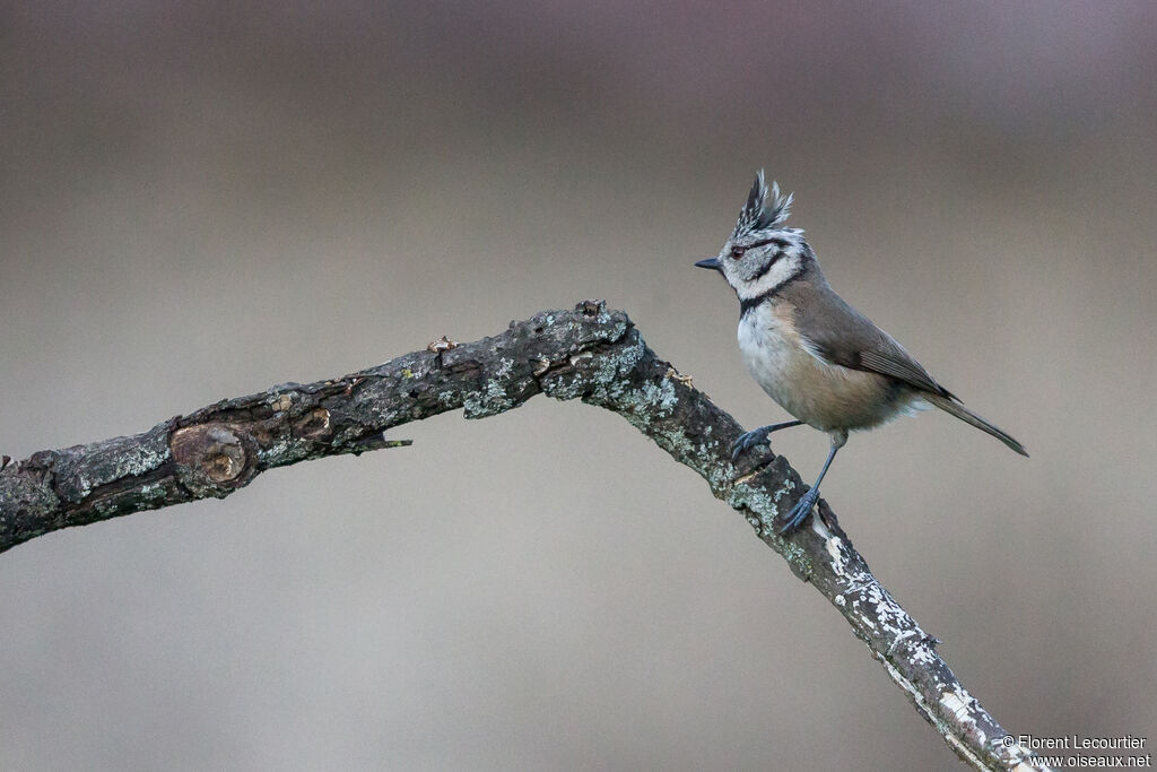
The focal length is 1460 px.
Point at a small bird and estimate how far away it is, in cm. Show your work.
Pixel: (817, 340)
Edges: (737, 223), (1021, 454)
Size in the image = √((1021 - 737)² + (454 - 223)²) = 366 px
Real size ≈ 11.0 cm
Depth = focal length · real size / size in the image = 1460 · 11.0 / 366 = 43.9 cm
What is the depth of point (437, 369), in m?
0.345
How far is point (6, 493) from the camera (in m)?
0.335
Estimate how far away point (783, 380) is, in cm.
43.0
